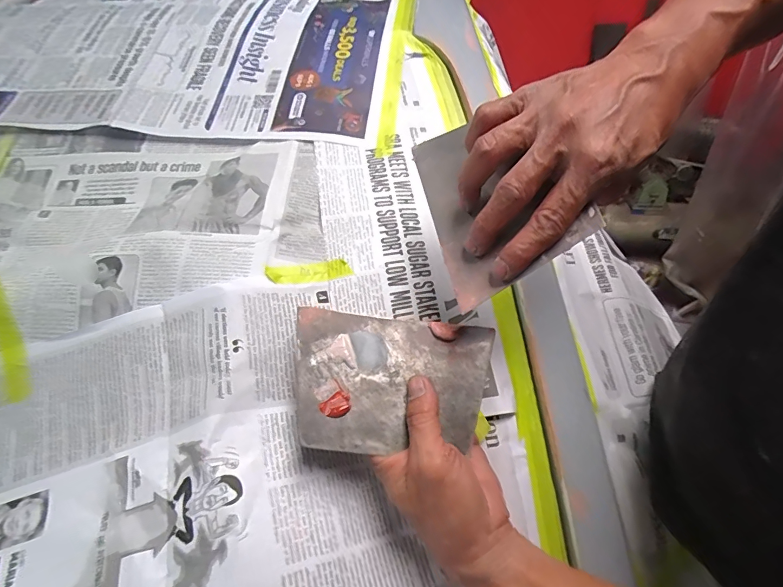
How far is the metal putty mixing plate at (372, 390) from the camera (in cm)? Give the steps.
Edges: (294, 376), (488, 377)
Actual size ≈ 13.6 cm
Size in the image = √((488 - 294)² + (377 - 376)²) = 194 px
Focal length ≈ 430 px
Depth = focal length · actual size / size in the image = 430 · 13.6 / 194 = 30.1 cm
